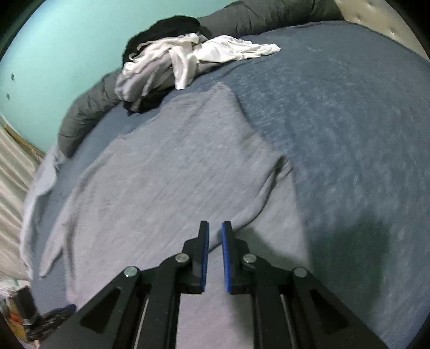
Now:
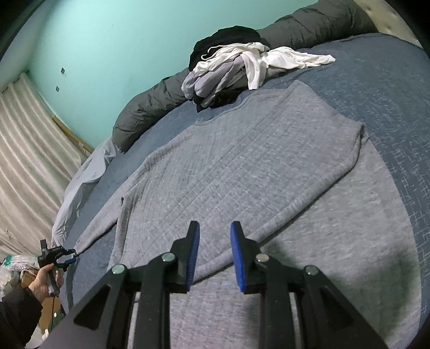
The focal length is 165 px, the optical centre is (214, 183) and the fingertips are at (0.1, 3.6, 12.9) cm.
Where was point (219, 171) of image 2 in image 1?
[129, 204]
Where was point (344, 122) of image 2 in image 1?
[255, 151]
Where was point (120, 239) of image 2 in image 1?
[69, 265]
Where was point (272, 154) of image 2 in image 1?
[168, 193]
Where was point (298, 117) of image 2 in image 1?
[205, 140]
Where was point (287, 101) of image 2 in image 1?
[200, 113]
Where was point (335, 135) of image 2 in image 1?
[238, 174]
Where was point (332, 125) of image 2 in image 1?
[238, 157]
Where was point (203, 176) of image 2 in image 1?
[119, 207]
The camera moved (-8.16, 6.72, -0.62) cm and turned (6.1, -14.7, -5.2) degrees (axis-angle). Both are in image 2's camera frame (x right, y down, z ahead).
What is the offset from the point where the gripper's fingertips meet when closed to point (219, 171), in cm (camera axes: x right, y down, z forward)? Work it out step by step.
Same point in image 1: (129, 204)
Lens distortion: too large to triangulate
Depth ≈ 25.1 cm
Right of the camera = (x - centre x) · depth / focal length = (219 - 214) · 25.1 / 165 = 0.8 cm
Down from the camera = (y - centre y) · depth / focal length = (171 - 183) · 25.1 / 165 = -1.8 cm
Offset = (right, down, depth) - fingertips = (0.8, -1.8, 25.1) - (0.1, 3.6, 12.9) = (0.7, -5.4, 12.2) cm
Between the fingers? no
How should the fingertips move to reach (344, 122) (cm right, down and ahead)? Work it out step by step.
Same point in image 1: (255, 151)
Lens distortion: too large to triangulate
Depth ≈ 14.7 cm
Right of the camera ≈ 16.3 cm
Down from the camera ≈ -7.8 cm
Offset = (right, down, depth) - fingertips = (16.3, -7.8, 14.7) - (0.1, 3.6, 12.9) = (16.2, -11.4, 1.8) cm
Between the fingers? no
